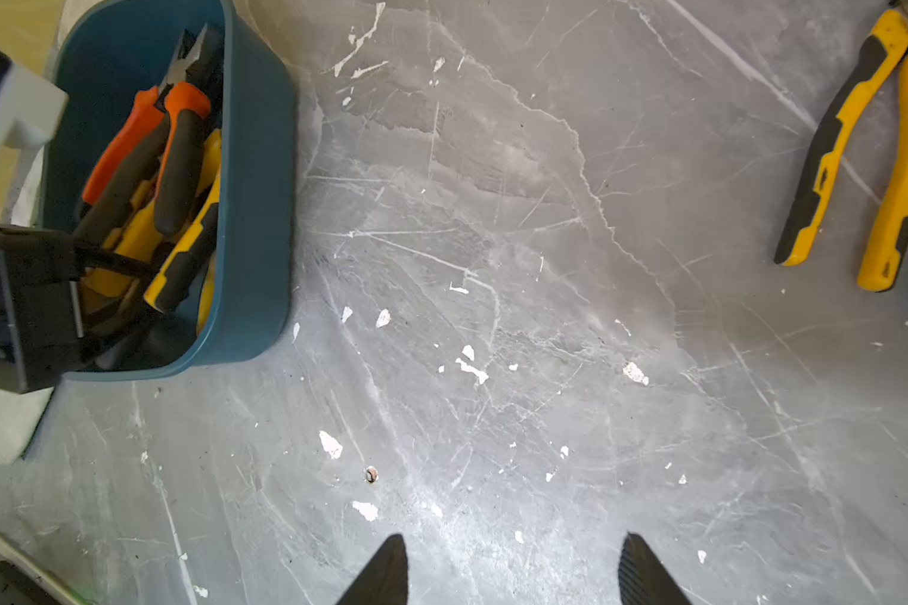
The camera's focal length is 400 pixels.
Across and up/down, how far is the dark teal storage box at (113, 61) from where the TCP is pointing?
Left by 29 cm and up by 12 cm.
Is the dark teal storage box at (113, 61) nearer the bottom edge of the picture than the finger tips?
No.
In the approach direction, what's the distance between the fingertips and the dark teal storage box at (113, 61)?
28 cm.
